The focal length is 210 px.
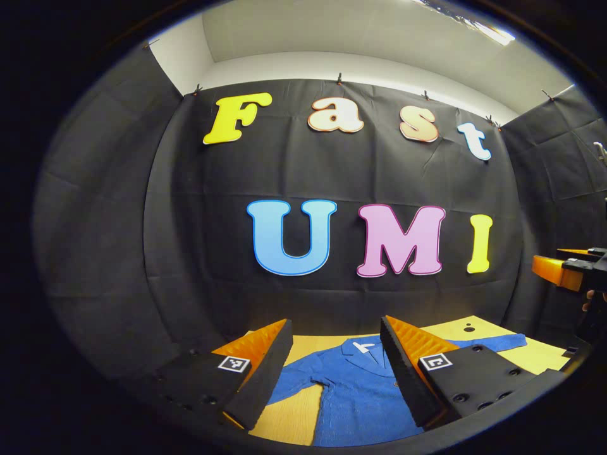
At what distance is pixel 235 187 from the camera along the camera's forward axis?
0.803 meters

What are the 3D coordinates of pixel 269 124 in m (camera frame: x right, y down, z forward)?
(-0.172, -0.534, 0.809)

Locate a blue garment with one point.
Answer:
(353,395)

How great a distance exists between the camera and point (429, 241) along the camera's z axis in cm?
68.2

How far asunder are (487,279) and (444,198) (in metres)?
0.509

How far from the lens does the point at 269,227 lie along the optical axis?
2.518ft

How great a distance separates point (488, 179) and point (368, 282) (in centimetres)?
84.6

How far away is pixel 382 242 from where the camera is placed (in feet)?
2.328

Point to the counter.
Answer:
(536,357)

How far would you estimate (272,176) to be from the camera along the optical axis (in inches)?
30.97

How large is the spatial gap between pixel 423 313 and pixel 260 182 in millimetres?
933

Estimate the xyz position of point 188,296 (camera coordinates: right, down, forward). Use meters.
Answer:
(-0.553, 0.353, 0.787)

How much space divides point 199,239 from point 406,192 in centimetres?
90.1

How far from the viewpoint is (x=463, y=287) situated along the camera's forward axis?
0.654 m

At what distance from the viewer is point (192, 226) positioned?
81.6cm

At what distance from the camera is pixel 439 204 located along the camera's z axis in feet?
2.294

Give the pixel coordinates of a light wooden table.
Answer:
(303,420)
